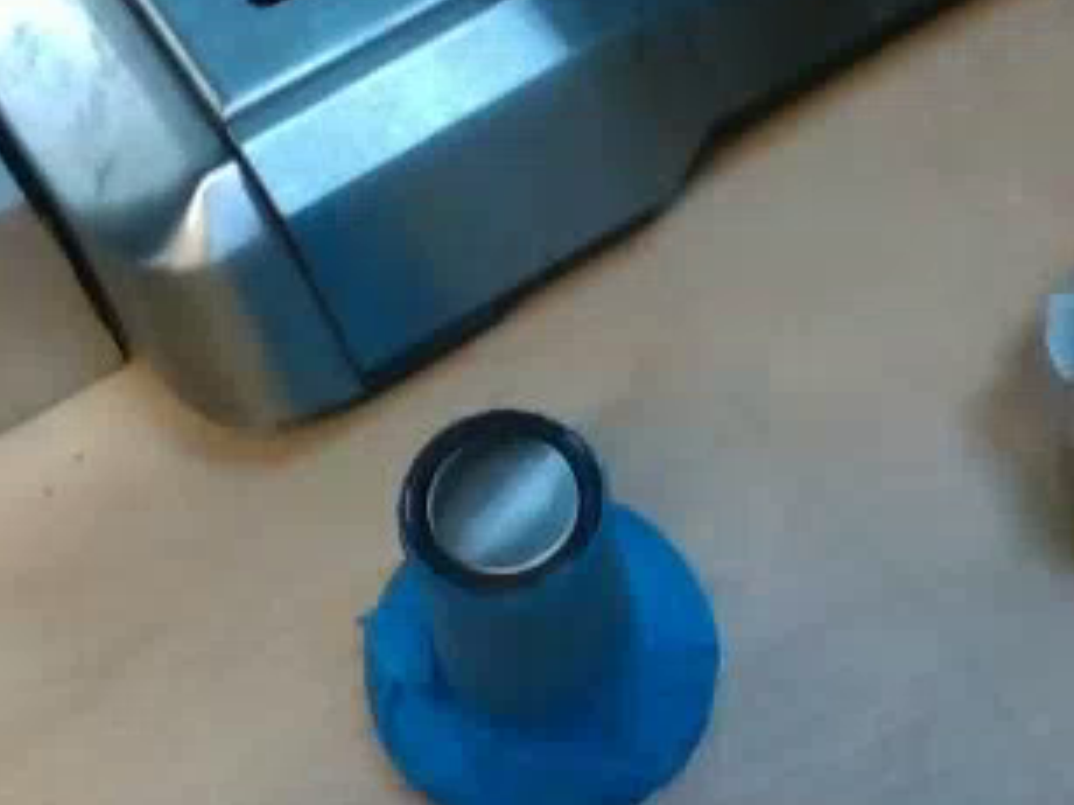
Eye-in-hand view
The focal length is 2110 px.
how wide the blue tamper is?
A. 0.05 meters
B. 0.03 meters
A
Guess how far the blue tamper is from the lens.
A. 0.53 meters
B. 0.37 meters
C. 0.26 meters
D. 0.75 meters
C
